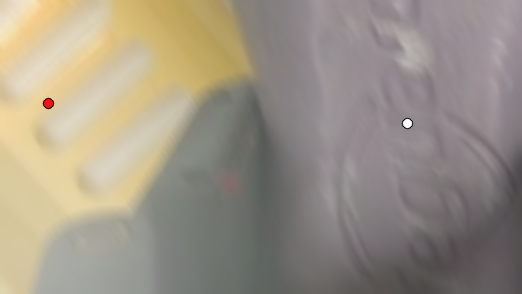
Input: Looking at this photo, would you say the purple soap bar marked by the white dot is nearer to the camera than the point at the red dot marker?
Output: yes
